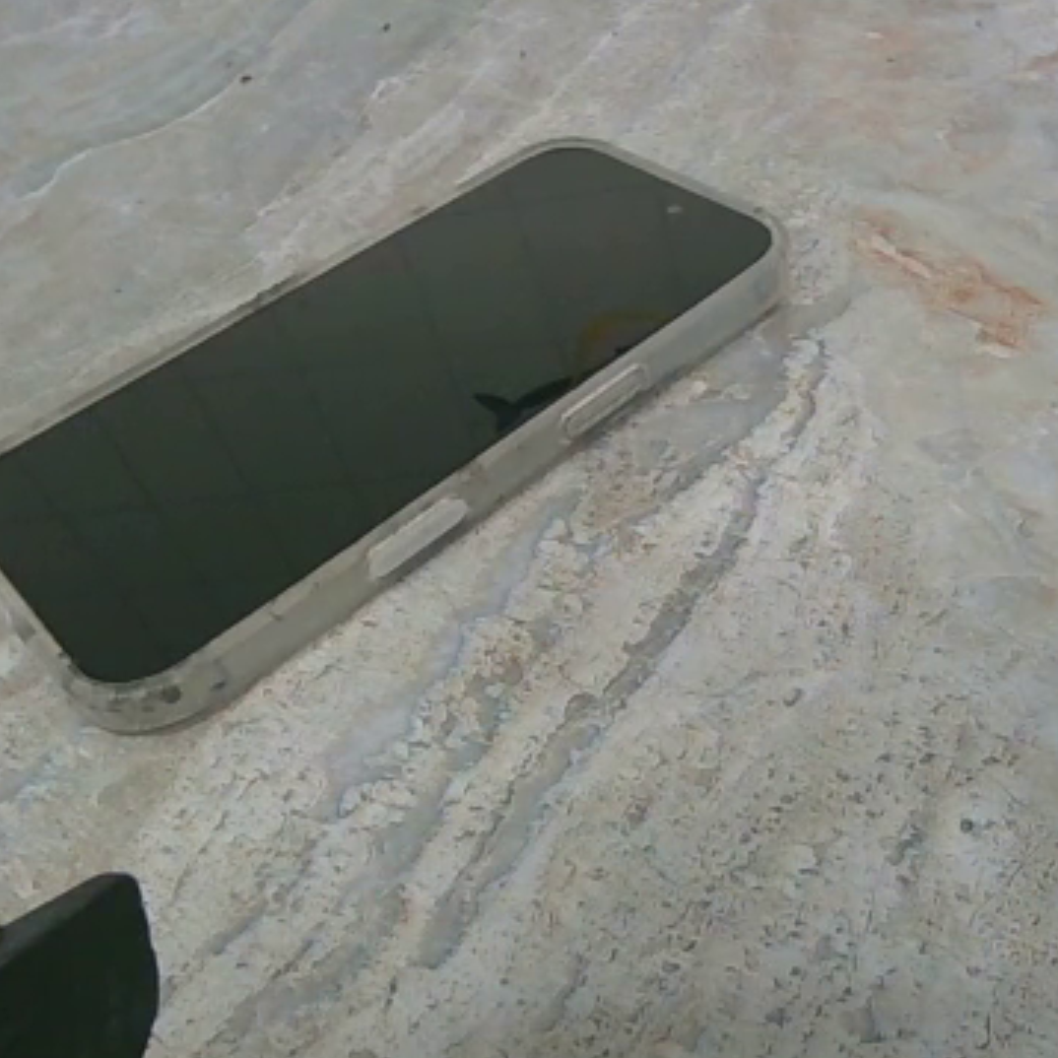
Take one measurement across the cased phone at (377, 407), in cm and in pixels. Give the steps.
True size: about 14.9 cm
Opposite edges: (22, 630), (716, 196)
Size in the image = sqrt((716 - 22)^2 + (630 - 196)^2) = 819 px
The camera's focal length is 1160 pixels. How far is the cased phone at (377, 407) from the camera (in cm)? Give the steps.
Depth = focal length * true size / size in the image = 1160 * 14.9 / 819 = 21.1 cm
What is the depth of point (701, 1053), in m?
0.133
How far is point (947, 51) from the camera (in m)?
0.307
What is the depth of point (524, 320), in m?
0.214
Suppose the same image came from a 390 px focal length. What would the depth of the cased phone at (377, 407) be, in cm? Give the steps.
Depth = focal length * true size / size in the image = 390 * 14.9 / 819 = 7.1 cm
